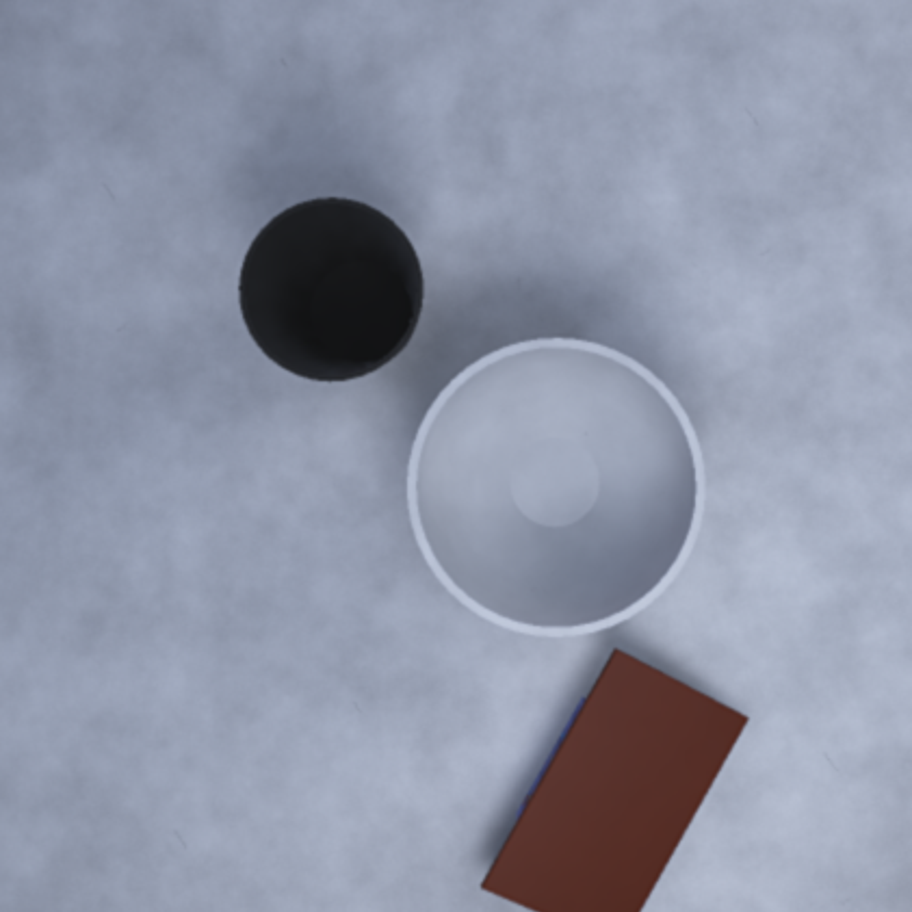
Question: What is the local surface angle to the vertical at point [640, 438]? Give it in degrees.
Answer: Around 42 deg.

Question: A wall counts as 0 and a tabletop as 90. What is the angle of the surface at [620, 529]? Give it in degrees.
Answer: Around 50 deg.

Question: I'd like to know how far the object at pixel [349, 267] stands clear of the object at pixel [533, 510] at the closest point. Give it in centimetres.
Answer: Around 2.9 cm.

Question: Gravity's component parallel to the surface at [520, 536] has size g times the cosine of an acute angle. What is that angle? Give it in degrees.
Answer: Around 56 deg.

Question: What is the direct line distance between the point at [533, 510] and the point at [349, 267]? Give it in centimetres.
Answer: Around 17.5 cm.

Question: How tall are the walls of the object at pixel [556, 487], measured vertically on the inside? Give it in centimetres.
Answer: Around 7.6 cm.

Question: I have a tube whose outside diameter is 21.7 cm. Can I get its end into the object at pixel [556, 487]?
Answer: No.

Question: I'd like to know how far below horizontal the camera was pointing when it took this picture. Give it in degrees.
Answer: Around 85 deg.

